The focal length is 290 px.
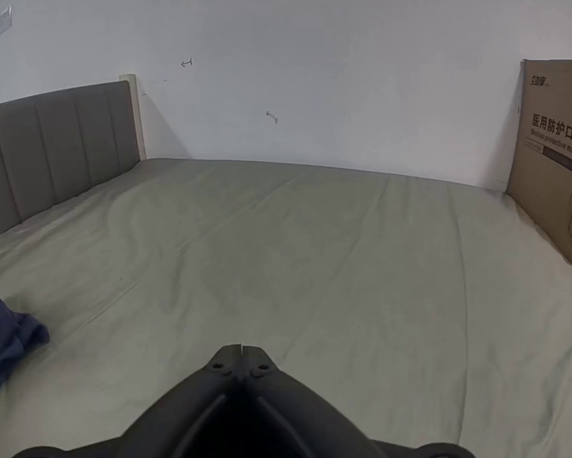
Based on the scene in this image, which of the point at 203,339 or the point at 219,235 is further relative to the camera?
the point at 219,235

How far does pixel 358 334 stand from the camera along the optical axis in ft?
1.19

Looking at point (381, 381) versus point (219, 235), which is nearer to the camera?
point (381, 381)

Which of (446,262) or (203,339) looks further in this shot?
(446,262)

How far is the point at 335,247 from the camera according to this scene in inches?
21.65

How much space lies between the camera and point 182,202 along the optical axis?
0.73 m

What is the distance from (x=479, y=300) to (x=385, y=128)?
72.2 cm

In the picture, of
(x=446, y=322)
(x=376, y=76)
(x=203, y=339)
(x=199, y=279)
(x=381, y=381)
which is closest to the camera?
(x=381, y=381)

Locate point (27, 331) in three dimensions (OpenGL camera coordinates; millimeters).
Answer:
(-344, -145, -274)

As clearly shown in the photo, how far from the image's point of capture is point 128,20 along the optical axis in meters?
0.91

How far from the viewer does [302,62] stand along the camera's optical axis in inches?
36.09

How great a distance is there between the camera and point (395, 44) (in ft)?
2.70

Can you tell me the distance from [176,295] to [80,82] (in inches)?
53.22

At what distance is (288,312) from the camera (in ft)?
1.29

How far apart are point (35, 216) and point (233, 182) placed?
2.045 feet

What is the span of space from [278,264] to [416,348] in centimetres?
25.9

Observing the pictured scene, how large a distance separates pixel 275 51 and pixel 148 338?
97.6cm

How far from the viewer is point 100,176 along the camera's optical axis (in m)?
0.92

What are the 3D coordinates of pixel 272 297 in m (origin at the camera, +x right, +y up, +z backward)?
(-0.018, -0.100, -0.419)

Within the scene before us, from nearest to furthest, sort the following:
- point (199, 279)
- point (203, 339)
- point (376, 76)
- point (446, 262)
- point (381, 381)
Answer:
point (381, 381), point (203, 339), point (199, 279), point (446, 262), point (376, 76)

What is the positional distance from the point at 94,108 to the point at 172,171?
383 millimetres

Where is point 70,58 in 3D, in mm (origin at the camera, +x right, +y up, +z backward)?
(-1044, 871, -1023)

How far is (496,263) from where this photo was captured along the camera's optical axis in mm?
509
